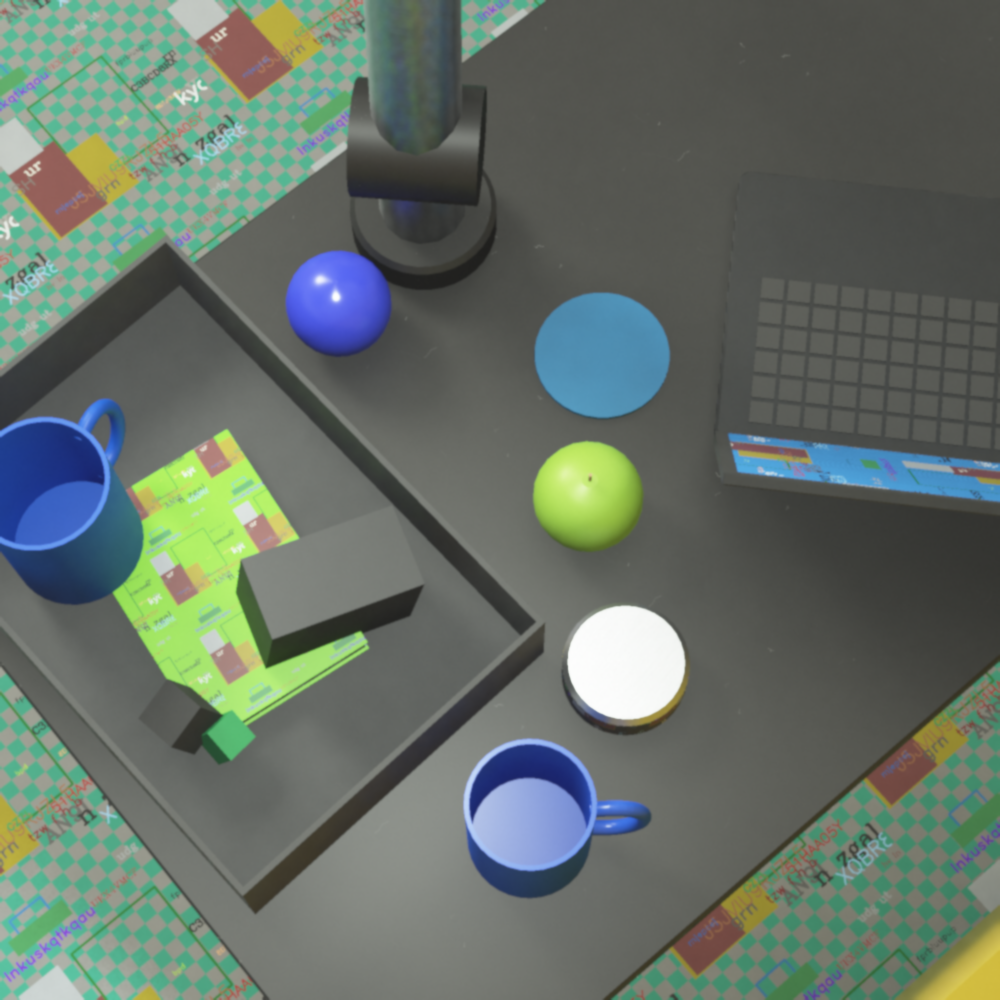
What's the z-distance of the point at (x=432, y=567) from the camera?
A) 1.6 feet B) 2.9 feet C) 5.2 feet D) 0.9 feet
C
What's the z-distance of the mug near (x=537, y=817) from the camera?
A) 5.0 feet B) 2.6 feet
A
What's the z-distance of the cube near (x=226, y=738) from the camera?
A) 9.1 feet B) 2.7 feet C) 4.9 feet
C
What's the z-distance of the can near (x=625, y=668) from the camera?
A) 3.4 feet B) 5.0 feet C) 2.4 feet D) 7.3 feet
B
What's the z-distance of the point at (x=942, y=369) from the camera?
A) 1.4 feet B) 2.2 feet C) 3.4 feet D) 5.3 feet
D
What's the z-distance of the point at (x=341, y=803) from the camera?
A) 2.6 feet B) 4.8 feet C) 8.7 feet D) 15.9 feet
B
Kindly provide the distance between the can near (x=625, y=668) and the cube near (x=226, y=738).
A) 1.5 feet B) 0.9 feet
B
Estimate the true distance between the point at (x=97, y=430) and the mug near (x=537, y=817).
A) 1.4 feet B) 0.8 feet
A
